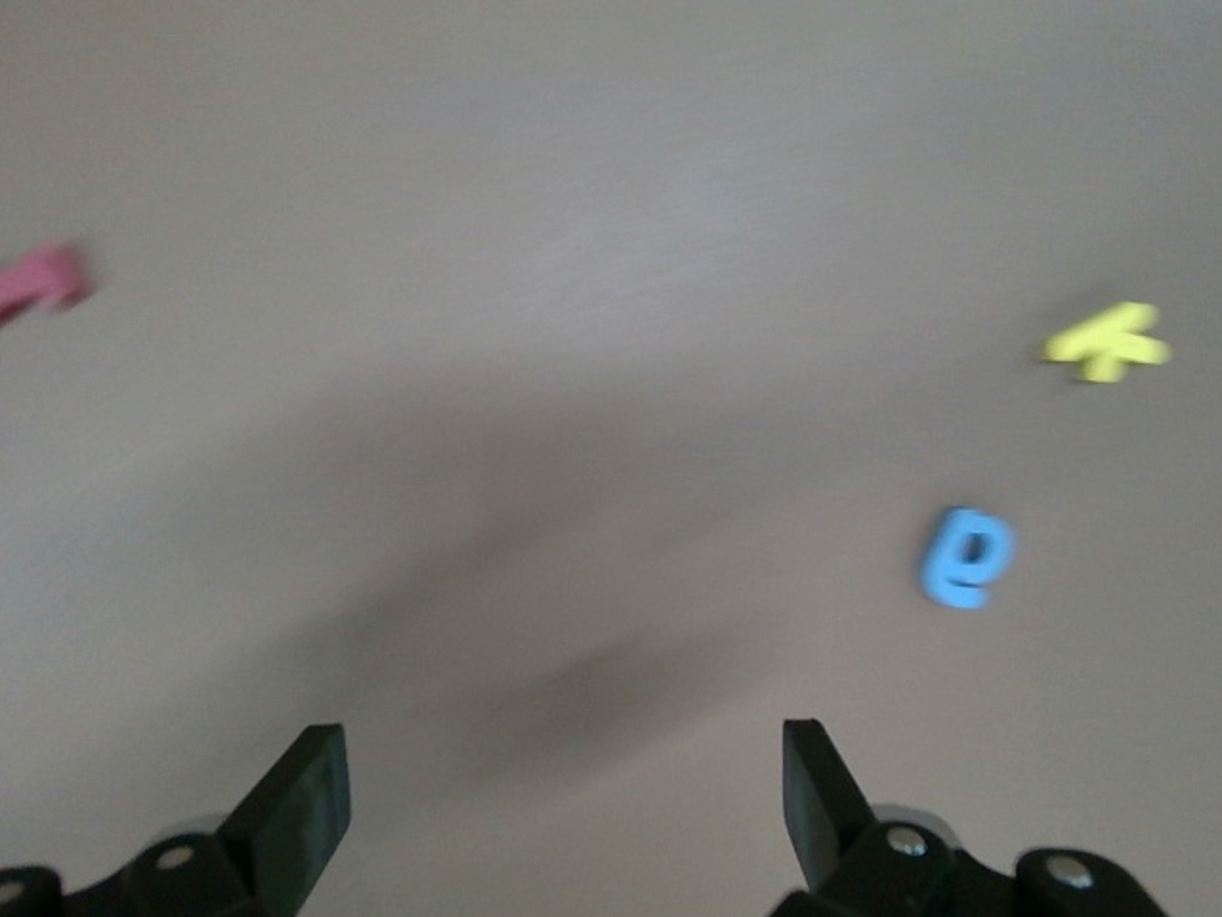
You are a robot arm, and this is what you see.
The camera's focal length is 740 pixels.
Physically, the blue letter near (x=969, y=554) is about 3.5 cm in length.
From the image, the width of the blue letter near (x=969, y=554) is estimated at 2.5 cm.
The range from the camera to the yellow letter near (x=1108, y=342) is 24.7 cm.
